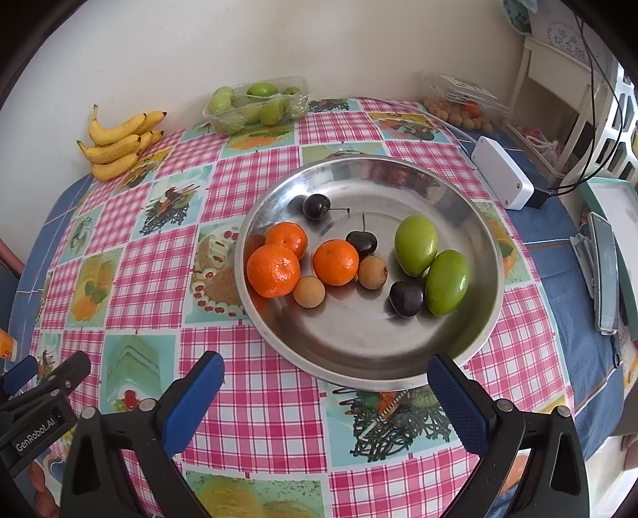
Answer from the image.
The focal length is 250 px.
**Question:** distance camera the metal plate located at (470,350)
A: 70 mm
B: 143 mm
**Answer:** B

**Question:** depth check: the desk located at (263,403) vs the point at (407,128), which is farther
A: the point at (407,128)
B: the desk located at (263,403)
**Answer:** A

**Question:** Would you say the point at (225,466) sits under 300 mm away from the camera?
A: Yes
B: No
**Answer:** A

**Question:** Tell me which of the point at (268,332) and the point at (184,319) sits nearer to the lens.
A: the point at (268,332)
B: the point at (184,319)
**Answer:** A

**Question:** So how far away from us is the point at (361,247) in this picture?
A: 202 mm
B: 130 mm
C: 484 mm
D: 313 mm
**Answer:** A

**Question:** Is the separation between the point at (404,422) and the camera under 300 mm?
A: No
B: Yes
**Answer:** B

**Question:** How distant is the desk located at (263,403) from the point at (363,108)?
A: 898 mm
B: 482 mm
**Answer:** B

